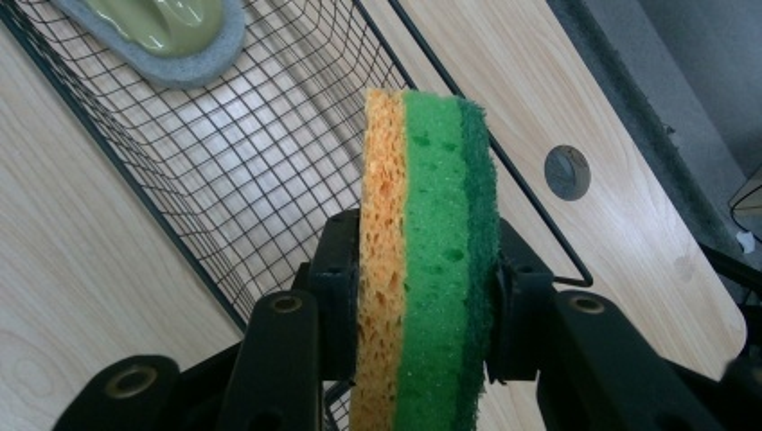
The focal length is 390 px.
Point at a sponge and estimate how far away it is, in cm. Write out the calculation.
Position in the image: (430, 209)
Edges: (360, 259), (493, 266)
Size in pixels = √((493 - 360)² + (266 - 259)²) = 133 px
True size ≈ 2.7 cm
Depth = focal length · true size / size in pixels = 390 · 2.7 / 133 = 7.9 cm
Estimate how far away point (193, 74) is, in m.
0.236
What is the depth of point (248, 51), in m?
0.267
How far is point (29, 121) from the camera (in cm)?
22.6
